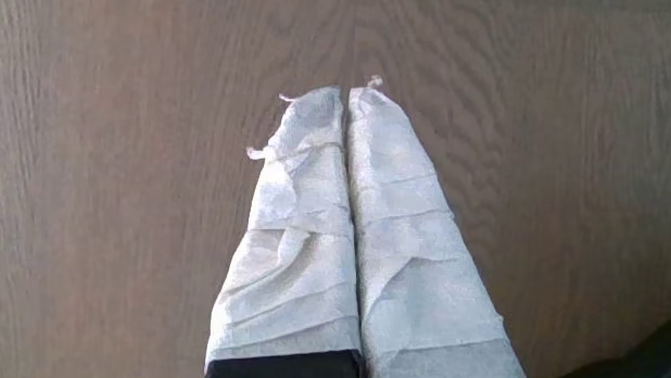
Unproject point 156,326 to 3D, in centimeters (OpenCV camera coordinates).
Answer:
(-15.5, 11.8, 60.4)

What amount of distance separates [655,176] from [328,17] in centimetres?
30.0

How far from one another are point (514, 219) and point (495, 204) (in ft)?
0.066

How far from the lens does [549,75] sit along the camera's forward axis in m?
0.590

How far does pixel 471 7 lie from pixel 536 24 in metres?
0.055

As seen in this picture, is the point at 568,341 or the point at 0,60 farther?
the point at 568,341

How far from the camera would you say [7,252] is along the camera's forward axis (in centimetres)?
58.8

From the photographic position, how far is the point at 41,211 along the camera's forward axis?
58.4 centimetres

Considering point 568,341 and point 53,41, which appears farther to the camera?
point 568,341

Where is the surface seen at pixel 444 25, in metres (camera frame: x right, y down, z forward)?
(0.087, -0.134, 0.579)

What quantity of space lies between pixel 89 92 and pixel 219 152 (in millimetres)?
120

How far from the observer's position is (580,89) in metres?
0.593

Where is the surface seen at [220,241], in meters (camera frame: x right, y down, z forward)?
(-0.098, 0.044, 0.594)

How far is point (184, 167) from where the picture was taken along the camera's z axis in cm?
58.4

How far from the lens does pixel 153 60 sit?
0.570 meters

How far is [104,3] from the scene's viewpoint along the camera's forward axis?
0.561m

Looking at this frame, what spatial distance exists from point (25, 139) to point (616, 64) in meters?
0.494

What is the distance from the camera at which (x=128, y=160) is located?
581 mm

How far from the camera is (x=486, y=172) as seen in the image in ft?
1.965

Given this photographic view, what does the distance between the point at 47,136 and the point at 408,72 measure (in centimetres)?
30.8
